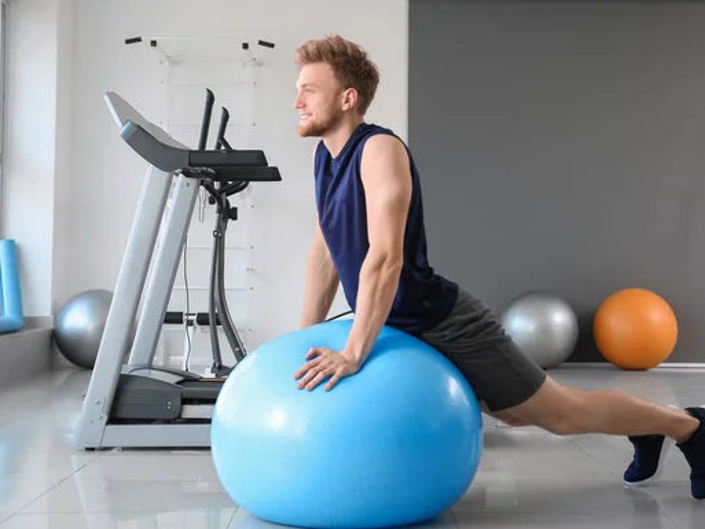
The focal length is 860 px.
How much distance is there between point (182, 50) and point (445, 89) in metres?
1.93

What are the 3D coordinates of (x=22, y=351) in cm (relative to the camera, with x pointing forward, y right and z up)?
(513, -197, -52)

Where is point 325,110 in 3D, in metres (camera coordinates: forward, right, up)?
(2.05, -0.07, 0.37)

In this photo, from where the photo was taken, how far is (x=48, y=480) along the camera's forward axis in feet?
8.15

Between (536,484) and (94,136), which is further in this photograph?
(94,136)

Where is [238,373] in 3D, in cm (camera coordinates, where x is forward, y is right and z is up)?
(198, -26, -25)

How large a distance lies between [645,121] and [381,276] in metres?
4.90

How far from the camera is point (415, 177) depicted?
2.04 metres

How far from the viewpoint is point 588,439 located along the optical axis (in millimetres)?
3269

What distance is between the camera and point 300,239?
616 cm

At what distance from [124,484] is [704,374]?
14.5 ft

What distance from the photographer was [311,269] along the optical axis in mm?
2298

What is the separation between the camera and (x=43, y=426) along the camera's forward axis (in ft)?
11.2

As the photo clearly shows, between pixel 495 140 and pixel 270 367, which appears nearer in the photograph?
pixel 270 367

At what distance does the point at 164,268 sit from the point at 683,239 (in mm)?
4302

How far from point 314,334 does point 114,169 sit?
4553 millimetres

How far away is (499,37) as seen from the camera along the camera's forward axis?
6.25 metres

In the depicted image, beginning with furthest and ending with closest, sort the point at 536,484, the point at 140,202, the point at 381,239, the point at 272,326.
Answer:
the point at 272,326 > the point at 140,202 > the point at 536,484 > the point at 381,239

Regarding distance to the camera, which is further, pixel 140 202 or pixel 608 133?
pixel 608 133

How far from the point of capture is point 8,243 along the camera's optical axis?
5491mm

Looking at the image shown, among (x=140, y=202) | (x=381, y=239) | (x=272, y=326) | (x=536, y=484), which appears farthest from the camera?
(x=272, y=326)

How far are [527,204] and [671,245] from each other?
107cm

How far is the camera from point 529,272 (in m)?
6.18
